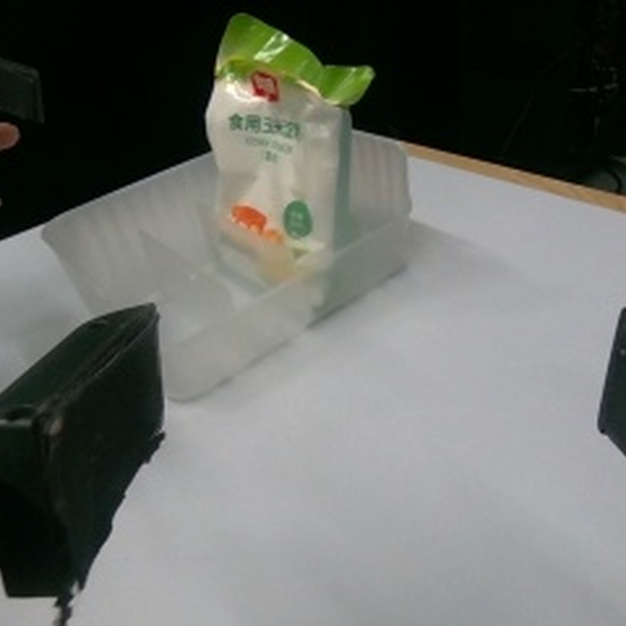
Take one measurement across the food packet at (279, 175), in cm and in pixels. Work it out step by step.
Real size ≈ 15.6 cm
Endpoints: (267, 280), (295, 41)
Size in the image = √((295 − 267)² + (280 − 41)²) = 241 px
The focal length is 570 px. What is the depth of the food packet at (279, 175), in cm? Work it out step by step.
Distance from the camera = focal length × real size / size in the image = 570 × 15.6 / 241 = 36.9 cm
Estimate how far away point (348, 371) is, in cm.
36.0
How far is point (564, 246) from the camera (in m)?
0.438
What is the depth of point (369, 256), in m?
0.401
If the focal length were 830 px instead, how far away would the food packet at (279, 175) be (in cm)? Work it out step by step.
Distance from the camera = focal length × real size / size in the image = 830 × 15.6 / 241 = 53.7 cm
